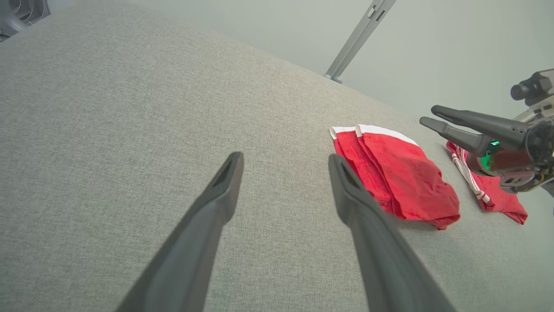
Prompt: distance from camera to point (501, 73)? I need it in centimeters. Digits only.
Response: 73.9

Prompt: Which one is more distant from the lens: point (142, 243) or the garment at (403, 177)?
Response: garment at (403, 177)

Prompt: Say the depth of point (166, 99). I need it in centimeters. Digits only.
Response: 25.2

Prompt: Hey, which is nearer the camera, point (342, 294) or point (408, 232)?
Response: point (342, 294)

Prompt: Along the viewing direction, how far away is point (317, 132)? I need it in centimeters. Digits only.
Response: 32.4

